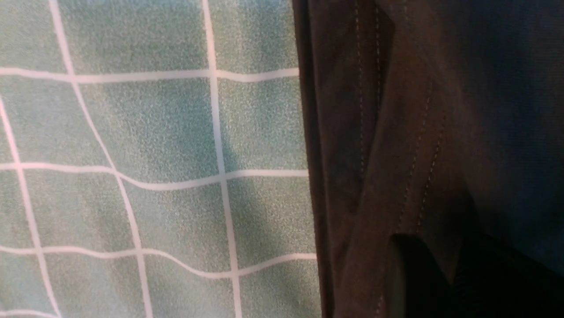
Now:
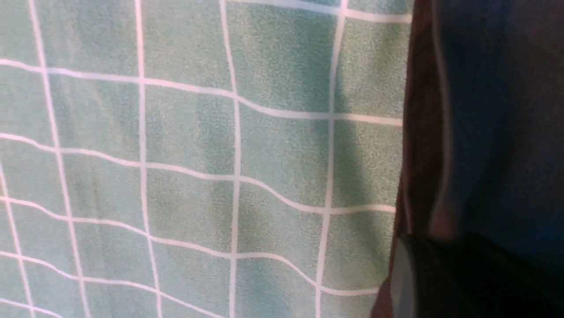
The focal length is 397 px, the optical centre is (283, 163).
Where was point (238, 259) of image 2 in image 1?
out of view
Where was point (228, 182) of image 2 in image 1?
[130, 257]
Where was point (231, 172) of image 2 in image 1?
[132, 246]
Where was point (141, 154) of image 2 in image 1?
[34, 240]
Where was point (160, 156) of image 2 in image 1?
[55, 239]
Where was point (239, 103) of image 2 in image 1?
[121, 179]
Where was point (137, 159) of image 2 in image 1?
[31, 245]
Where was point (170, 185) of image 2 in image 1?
[71, 267]
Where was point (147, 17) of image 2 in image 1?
[8, 103]
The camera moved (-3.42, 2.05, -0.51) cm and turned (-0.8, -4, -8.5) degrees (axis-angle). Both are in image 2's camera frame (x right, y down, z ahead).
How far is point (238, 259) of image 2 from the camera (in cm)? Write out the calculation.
In image 1: out of view, so can't triangulate
Depth by eye ≈ 20.2 cm
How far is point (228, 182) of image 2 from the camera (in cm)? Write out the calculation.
In image 1: (130, 257)
Lens distortion: small
With the camera's turn undone = (130, 257) rotated by (0.8, 4, 8.5) degrees = (150, 228)
Disparity in x = 150 - 228 = -78 px
Pixels from centre = 150 - 283 = -133 px
Depth = (focal length × move right - pixels from centre × move ahead) / disparity = (397 × (-3.42) - (-133) × (-0.51)) / (-78) = (-1357.74 - 67.83) / (-78) = -1425.57 / (-78) = 18.3 cm
